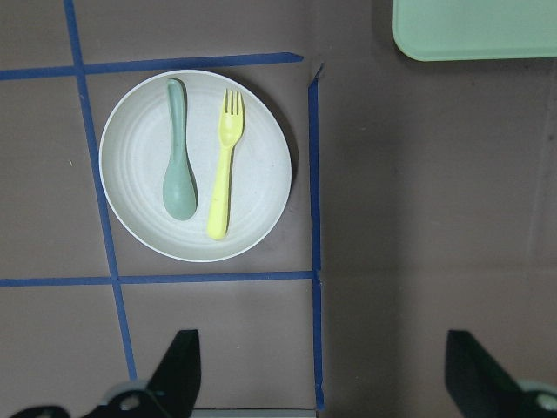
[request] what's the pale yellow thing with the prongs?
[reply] it's a fork.
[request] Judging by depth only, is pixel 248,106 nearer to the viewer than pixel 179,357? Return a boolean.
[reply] false
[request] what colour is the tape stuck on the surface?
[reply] the tape is blue.
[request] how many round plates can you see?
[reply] there is one round plate.
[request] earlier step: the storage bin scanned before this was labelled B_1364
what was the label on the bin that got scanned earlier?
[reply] the bin was labelled B_1364.
